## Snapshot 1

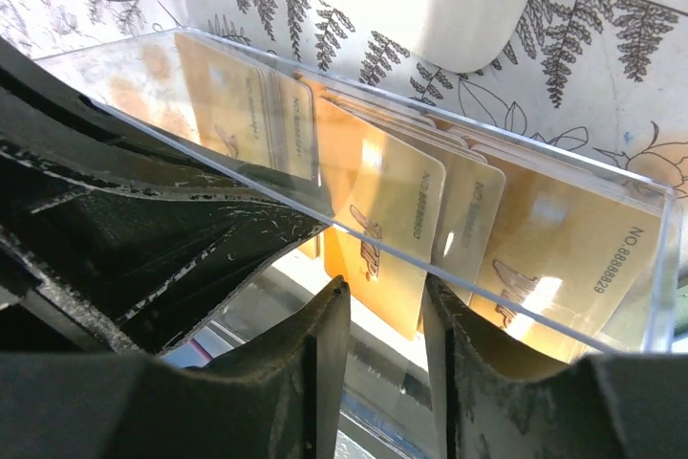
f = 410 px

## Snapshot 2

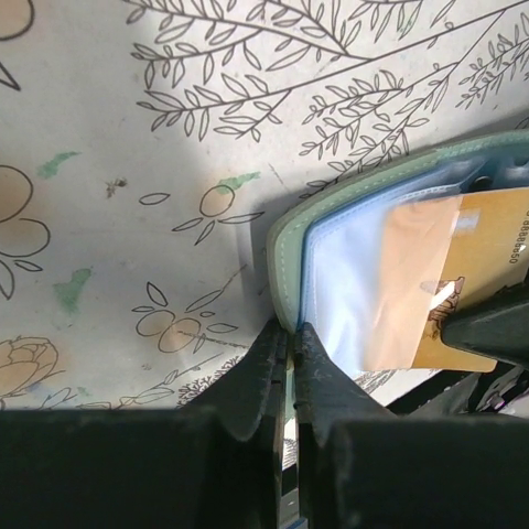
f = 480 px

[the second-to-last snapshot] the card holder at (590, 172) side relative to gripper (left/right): right
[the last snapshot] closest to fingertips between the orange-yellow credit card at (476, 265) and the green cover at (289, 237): green cover
